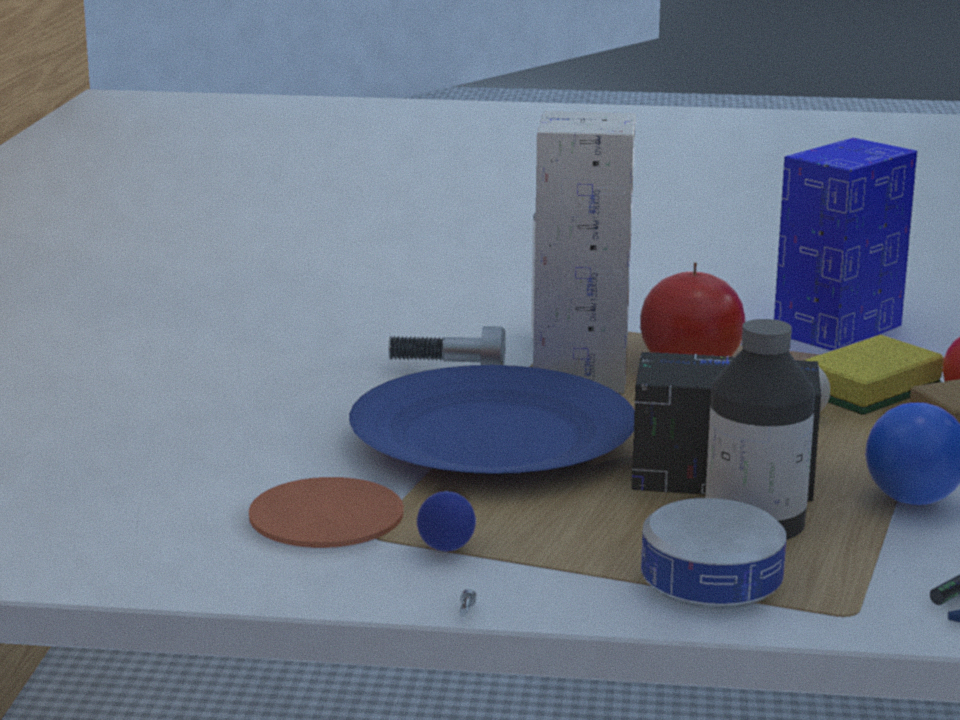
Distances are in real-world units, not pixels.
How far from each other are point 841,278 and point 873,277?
1.85 inches

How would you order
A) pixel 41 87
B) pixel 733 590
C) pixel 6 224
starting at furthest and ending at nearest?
pixel 41 87 → pixel 6 224 → pixel 733 590

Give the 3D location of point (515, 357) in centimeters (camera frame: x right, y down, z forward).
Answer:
(2.9, -0.2, 145.2)

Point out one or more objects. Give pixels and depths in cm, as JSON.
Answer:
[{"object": "box", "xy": [844, 241], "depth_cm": 143.3}, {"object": "bottle", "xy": [762, 427], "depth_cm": 110.6}]

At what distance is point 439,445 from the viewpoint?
1.27m

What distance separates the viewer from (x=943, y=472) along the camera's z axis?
115.2cm

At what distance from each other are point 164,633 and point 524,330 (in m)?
0.54

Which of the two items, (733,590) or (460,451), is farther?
(460,451)

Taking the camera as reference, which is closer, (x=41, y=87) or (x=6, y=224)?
(x=6, y=224)

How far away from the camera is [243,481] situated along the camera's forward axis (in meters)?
1.22

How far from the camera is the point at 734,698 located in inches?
89.11

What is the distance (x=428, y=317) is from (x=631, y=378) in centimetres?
22.0

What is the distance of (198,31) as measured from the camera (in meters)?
4.91

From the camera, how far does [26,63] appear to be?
2195 mm

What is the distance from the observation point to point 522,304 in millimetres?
1578

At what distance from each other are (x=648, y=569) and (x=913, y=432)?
211mm

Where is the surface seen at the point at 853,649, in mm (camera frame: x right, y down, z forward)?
(209, 162, 1010)

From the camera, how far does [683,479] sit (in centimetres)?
119.8
